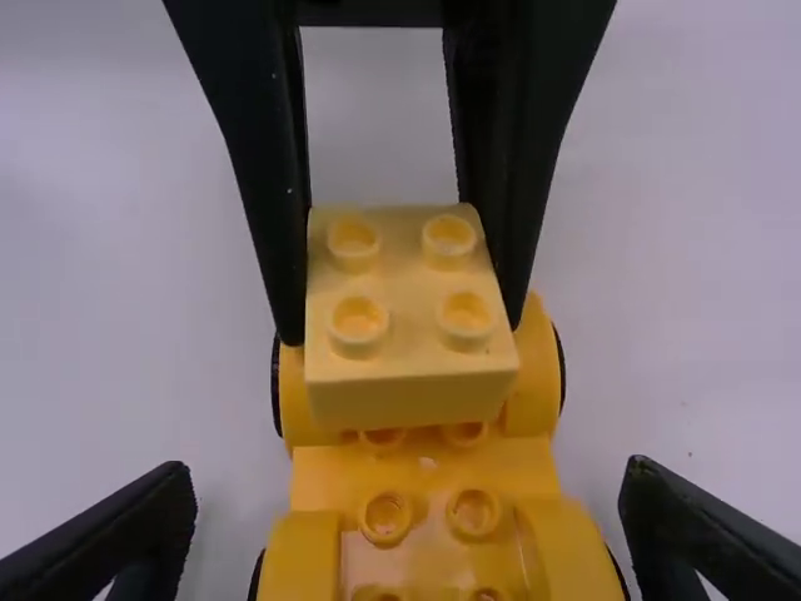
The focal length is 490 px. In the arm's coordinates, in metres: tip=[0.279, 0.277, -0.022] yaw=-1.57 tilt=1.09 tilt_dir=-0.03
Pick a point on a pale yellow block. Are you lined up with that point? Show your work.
Pale yellow block: pixel (412, 294)
Spot straight below the gripper: (405, 486)
Offset right in the picture ≈ 0.000 m
Offset up in the picture ≈ 0.021 m
Picture right, in the arm's axes = (cos(yaw), sin(yaw)) = (cos(-1.57), sin(-1.57)) = (0.001, -1.000)
Picture up, in the arm's axes = (-sin(yaw), cos(yaw)) = (1.000, 0.001)
Move = offset right × picture right + offset up × picture up = 0.000 × (0.001, -1.000) + 0.021 × (1.000, 0.001) = (0.021, 0.000) m
Target = tip + move = (0.279, 0.277) + (0.021, 0.000) = (0.300, 0.277) m
Length of the move = √(0.021² + 0.000²) = 0.021 m
Lined up (within 0.02 m)? 0.021 ≥ 0.02, so no
